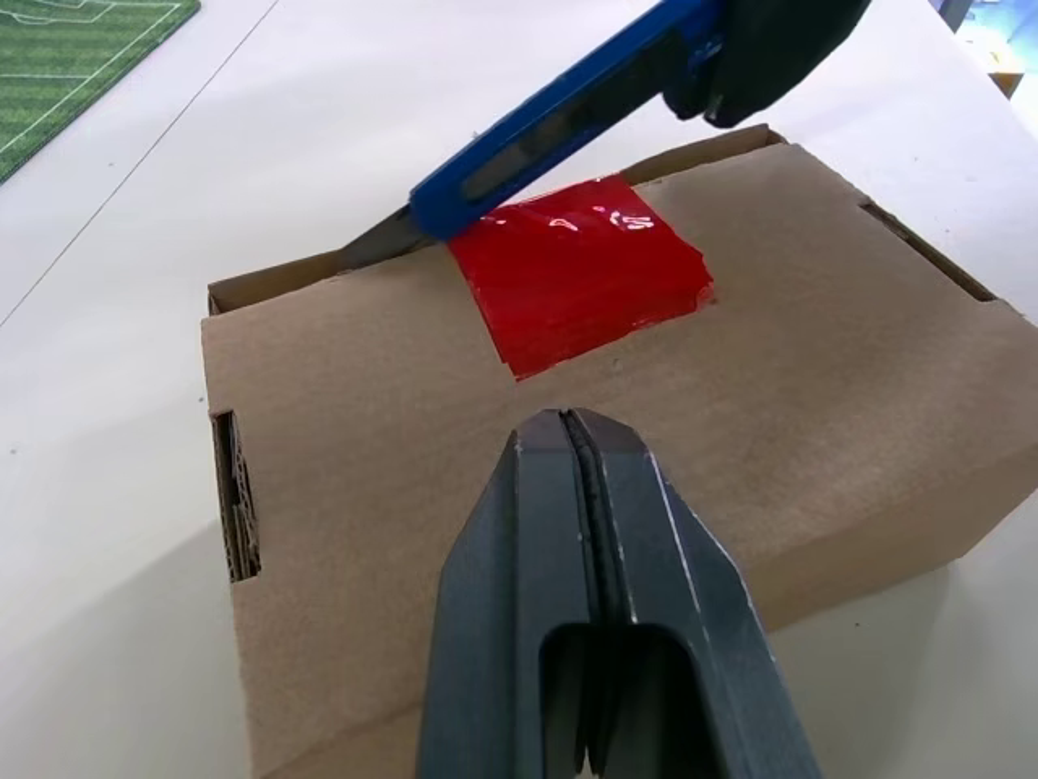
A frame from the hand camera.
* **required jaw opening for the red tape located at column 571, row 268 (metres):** 0.04
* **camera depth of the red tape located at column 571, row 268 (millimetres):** 126
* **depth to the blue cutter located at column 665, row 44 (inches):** 5
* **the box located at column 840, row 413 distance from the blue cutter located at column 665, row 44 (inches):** 3
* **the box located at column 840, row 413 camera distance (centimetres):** 11
